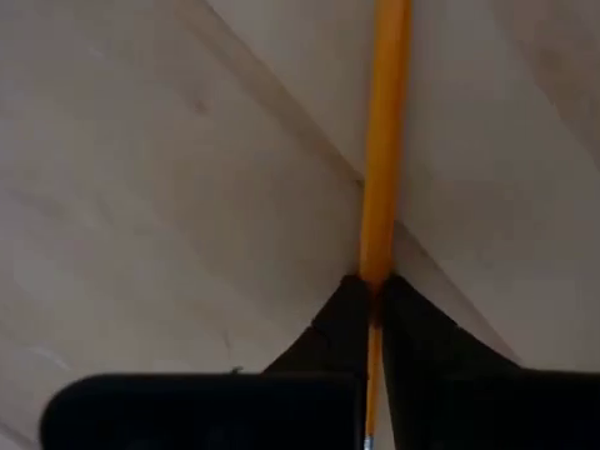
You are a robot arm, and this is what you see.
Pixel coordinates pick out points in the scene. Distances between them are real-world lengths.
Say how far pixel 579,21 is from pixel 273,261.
Roughly 92 mm

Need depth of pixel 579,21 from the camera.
Roughly 86 mm

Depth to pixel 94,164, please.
Roughly 105 mm

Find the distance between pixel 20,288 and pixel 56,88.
Roughly 55 mm

